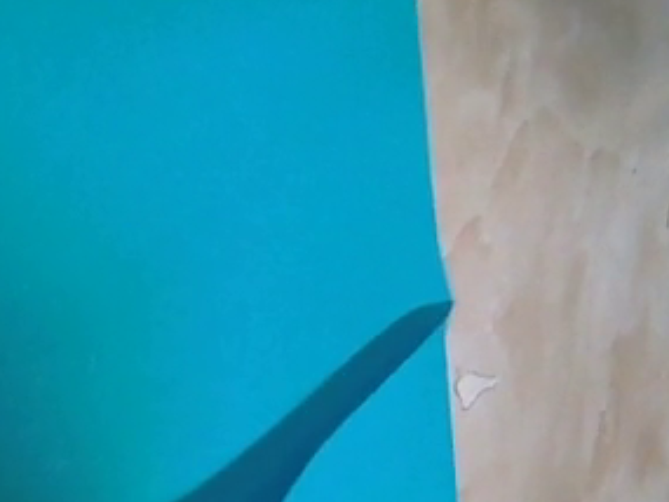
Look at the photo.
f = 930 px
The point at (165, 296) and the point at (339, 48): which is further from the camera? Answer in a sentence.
The point at (339, 48) is further.

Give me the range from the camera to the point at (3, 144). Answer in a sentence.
Its depth is about 8.6 centimeters.

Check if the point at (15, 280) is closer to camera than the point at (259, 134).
Yep

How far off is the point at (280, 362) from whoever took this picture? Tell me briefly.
About 12.2 centimeters.

